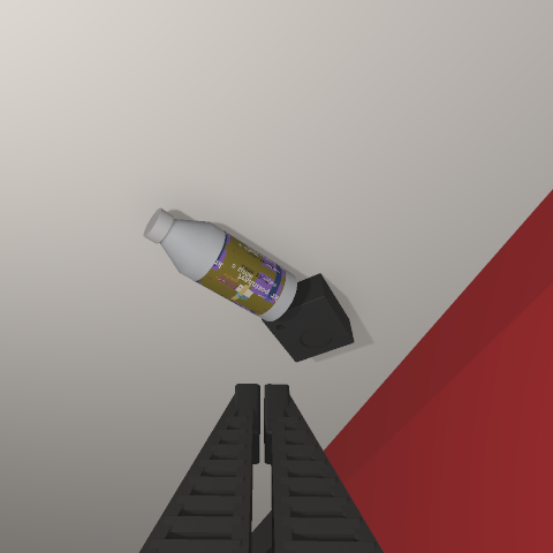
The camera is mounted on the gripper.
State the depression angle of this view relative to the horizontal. 48 degrees
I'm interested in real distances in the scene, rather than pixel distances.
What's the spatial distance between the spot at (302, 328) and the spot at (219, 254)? 141 mm
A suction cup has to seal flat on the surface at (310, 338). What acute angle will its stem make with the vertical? 1 degree
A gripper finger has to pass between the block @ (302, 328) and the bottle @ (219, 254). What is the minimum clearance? 4 mm
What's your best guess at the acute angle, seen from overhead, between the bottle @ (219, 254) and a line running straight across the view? 41 degrees
